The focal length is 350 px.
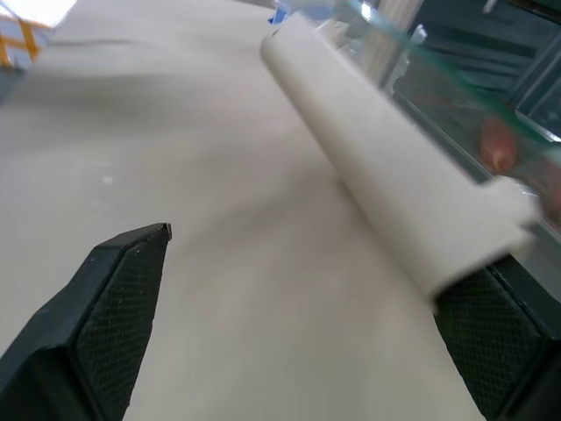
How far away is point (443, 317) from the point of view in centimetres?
8.2

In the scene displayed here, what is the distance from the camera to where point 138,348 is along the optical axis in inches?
2.98

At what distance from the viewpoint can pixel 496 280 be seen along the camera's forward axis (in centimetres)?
6.8

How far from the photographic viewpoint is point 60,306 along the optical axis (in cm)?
6.2

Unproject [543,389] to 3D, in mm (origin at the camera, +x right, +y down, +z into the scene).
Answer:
(46, 31, 59)

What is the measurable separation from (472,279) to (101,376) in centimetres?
7.6

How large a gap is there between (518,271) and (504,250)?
0.57 inches

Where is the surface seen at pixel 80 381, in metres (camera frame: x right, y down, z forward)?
(-0.033, 0.029, 0.057)

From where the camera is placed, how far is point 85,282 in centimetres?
6.6

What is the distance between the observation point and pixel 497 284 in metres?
0.067

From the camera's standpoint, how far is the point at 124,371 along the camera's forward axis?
7.0 centimetres

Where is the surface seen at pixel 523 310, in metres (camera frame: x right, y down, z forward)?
(0.044, 0.018, 0.061)

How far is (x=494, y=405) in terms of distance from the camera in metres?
0.066

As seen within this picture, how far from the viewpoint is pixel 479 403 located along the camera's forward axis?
0.071m
